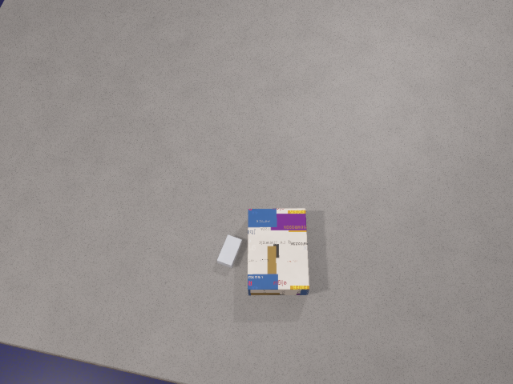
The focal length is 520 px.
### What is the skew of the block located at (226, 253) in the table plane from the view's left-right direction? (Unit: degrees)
69°

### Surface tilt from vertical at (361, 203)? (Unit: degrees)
90°

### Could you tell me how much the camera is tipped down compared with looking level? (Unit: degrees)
65°

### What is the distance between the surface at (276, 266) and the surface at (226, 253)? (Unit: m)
0.09 m

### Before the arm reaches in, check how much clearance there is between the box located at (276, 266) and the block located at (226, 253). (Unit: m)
0.01 m

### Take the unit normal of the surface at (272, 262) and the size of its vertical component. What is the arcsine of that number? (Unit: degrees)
90°

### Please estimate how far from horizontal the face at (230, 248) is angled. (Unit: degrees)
0°

